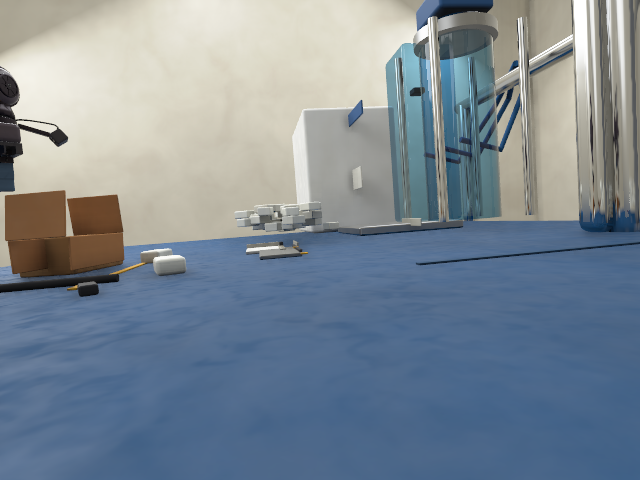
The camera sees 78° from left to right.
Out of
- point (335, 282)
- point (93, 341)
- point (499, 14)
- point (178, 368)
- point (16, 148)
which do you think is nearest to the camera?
point (178, 368)

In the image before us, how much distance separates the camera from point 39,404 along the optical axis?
0.166 metres

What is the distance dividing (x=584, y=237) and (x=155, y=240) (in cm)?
275.2

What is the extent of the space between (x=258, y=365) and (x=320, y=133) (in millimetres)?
1624

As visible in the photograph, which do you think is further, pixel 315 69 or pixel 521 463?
pixel 315 69

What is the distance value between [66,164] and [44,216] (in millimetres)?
2572

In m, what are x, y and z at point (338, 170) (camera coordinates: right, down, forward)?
(0.082, -0.309, 1.746)

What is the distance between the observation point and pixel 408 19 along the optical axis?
3.093 meters

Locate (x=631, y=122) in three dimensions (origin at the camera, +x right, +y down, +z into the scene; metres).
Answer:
(0.567, -0.214, 0.714)

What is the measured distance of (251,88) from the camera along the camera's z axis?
9.624ft

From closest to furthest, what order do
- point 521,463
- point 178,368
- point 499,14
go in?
point 521,463 → point 178,368 → point 499,14

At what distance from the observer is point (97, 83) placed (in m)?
2.771

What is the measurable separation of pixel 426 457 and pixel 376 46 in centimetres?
337.0

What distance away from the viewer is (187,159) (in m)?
2.887

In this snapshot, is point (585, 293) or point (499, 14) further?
point (499, 14)

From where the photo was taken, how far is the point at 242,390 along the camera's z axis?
165 mm

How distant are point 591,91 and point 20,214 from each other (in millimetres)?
1028

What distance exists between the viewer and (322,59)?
9.856ft

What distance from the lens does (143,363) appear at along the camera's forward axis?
0.681ft

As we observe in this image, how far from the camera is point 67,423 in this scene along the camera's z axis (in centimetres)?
14.7

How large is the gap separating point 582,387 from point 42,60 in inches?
138.16

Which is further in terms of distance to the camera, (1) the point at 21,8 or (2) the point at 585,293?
(1) the point at 21,8

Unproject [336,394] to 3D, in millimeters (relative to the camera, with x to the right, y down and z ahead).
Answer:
(6, 61, 155)
